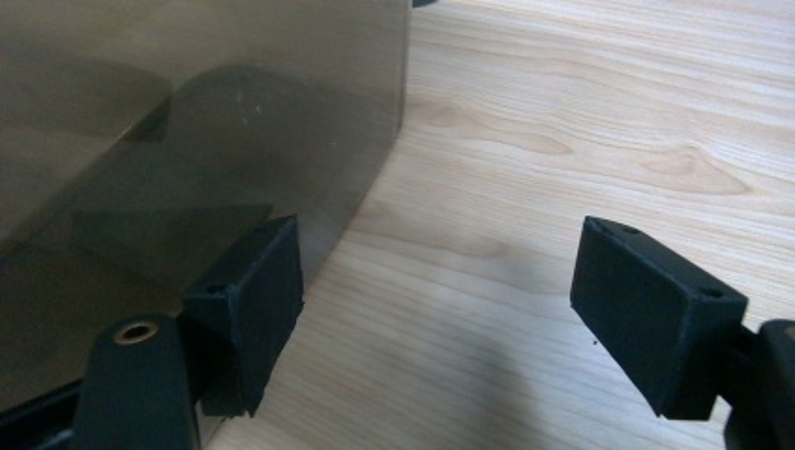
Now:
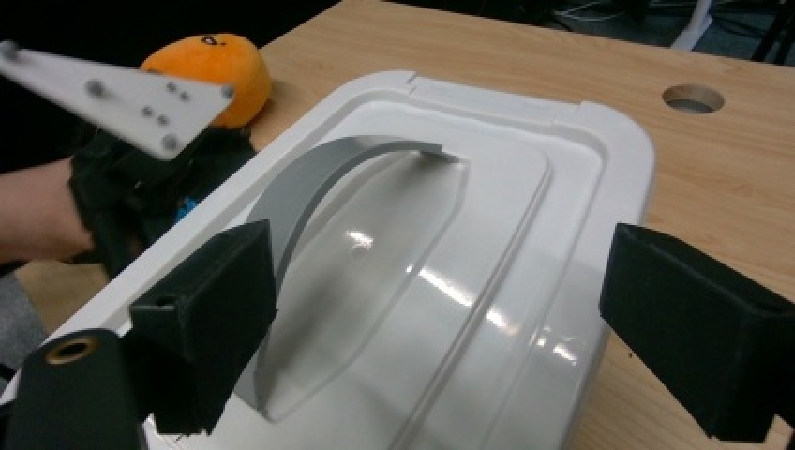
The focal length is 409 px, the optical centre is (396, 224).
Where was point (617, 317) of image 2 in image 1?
on the gripper
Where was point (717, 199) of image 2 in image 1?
[404, 136]
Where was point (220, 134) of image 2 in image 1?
out of view
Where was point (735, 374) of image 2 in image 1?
on the gripper
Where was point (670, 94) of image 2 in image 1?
out of view
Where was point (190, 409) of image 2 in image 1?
on the gripper
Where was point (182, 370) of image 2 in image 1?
on the gripper
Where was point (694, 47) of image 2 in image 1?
out of view
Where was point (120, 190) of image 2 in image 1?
out of view
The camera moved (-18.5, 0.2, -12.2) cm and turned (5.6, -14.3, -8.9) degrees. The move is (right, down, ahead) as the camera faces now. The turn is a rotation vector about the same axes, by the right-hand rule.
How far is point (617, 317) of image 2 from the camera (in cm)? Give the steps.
Match in image 1: it moves with the camera, so can't triangulate
Depth by eye ≈ 9.1 cm
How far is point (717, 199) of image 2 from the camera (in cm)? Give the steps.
Match in image 1: (404, 136)
Lens distortion: small
Corrected for the turn = (404, 136) rotated by (-5.6, 14.3, 8.9) degrees = (518, 185)
Disparity in x = 518 − 717 = -199 px
Pixels from centre = 518 − 396 = 122 px
Depth = (focal length × move right − pixels from centre × move ahead) ÷ disparity = (409 × (-18.5) − 122 × (-12.2)) ÷ (-199) = (-7566.5 − (-1488.4)) ÷ (-199) = -6078.1 ÷ (-199) = 30.5 cm
